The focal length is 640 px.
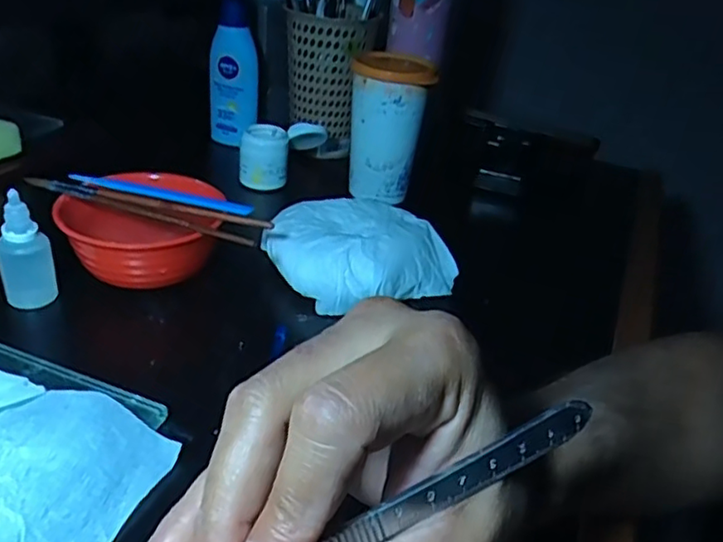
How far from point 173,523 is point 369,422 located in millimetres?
63

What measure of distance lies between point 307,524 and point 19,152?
531 millimetres

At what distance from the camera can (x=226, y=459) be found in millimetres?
165

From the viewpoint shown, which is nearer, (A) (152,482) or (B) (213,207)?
(A) (152,482)

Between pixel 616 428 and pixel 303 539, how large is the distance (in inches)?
5.93

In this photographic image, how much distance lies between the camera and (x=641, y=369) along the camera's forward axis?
0.984 ft

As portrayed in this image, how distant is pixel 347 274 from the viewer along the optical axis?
1.397ft

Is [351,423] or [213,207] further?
[213,207]

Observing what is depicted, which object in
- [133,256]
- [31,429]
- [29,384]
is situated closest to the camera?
[31,429]

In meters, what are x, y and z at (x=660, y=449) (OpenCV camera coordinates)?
(0.125, 0.075, 0.267)

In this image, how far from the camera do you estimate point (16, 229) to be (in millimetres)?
385

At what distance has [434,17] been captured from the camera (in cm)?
62.0

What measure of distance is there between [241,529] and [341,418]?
41 millimetres

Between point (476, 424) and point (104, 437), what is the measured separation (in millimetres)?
202

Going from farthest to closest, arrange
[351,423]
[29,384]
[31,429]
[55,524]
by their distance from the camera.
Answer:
[29,384] > [31,429] > [55,524] > [351,423]

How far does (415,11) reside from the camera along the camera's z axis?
624mm

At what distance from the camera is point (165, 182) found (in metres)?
0.457

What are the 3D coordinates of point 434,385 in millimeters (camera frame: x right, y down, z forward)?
(19, 30, 168)

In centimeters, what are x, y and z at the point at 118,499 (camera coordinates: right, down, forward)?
(-11.0, 10.4, 29.0)

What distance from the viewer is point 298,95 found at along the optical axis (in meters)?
0.653

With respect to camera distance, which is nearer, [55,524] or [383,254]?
[55,524]

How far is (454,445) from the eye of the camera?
0.578 feet

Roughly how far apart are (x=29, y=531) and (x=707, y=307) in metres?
0.981
